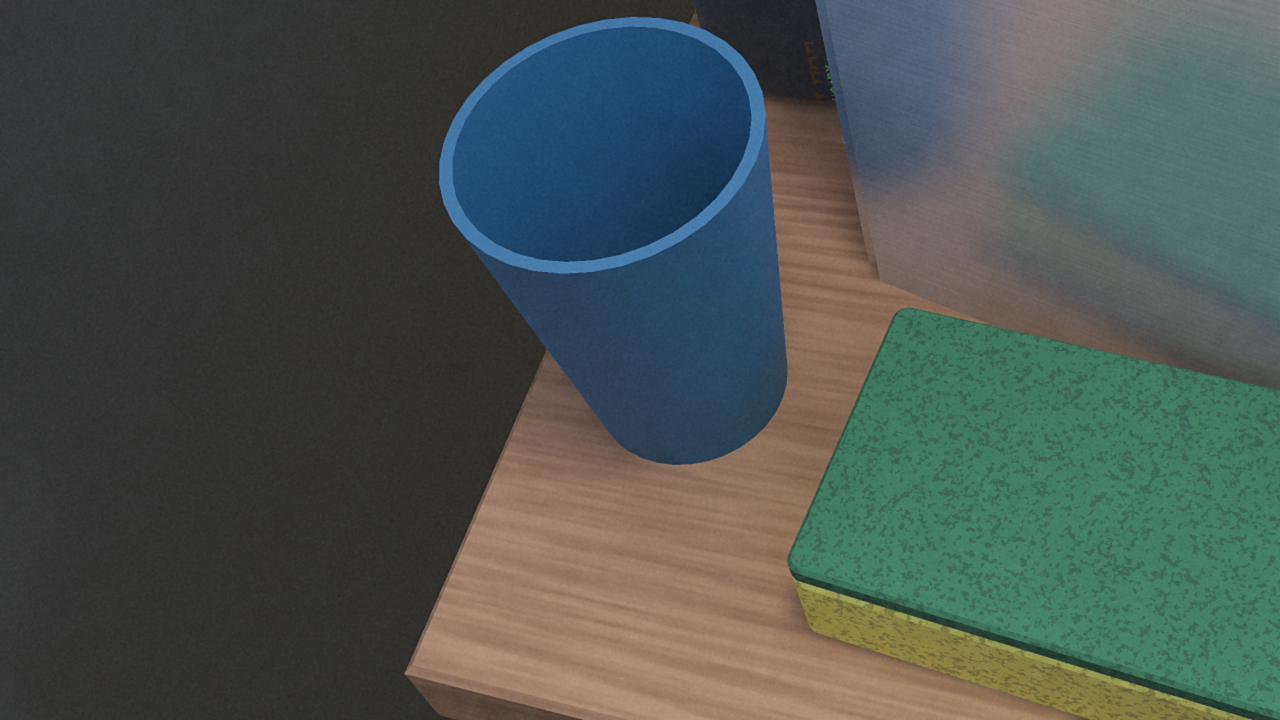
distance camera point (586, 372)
The z-distance from the camera to point (586, 372) is 0.388 metres.

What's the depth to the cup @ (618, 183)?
The camera is separated from the cup @ (618, 183) by 0.415 metres.

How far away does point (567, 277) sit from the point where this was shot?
Point (567, 277) lies at roughly 0.345 metres from the camera.

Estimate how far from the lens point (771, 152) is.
The estimated depth of point (771, 152) from the camera is 0.477 metres.

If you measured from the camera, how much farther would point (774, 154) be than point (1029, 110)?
The depth offset of point (774, 154) relative to point (1029, 110) is 0.127 metres.

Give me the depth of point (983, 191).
Point (983, 191) sits 0.382 metres from the camera.

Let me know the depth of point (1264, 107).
The range from the camera to point (1264, 107) is 0.308 metres.

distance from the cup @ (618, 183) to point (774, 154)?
The distance separating the cup @ (618, 183) and point (774, 154) is roughly 0.076 metres.

